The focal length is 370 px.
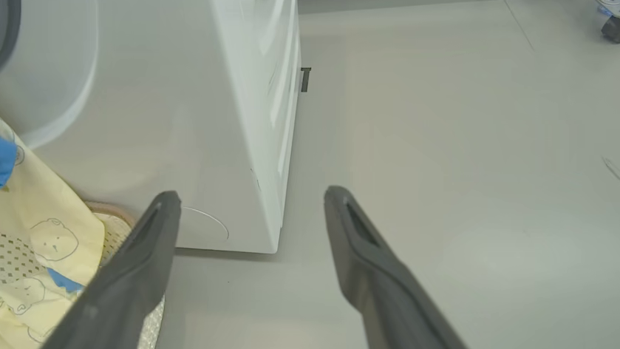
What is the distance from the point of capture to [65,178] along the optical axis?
368mm

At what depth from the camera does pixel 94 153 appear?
329 millimetres

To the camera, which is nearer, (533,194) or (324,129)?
(533,194)

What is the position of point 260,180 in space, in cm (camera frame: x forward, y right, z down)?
(35.9, -4.9, 0.5)

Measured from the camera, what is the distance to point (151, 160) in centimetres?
33.2

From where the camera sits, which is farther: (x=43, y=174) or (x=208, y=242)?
(x=208, y=242)

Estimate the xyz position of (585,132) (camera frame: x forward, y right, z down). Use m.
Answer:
(0.616, 0.417, -0.065)

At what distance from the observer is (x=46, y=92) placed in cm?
29.0

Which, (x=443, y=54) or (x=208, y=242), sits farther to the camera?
(x=443, y=54)

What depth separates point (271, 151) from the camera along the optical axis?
0.412m

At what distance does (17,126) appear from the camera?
1.081ft

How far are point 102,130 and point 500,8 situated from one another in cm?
87.2

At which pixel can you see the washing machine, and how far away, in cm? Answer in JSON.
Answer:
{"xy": [195, 35], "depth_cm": 22.4}

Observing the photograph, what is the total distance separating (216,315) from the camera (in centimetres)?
46.0

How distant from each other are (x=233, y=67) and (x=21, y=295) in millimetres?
427

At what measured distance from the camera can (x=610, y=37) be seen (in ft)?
2.458

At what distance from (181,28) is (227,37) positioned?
0.101ft

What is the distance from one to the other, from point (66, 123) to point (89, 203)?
0.135 m
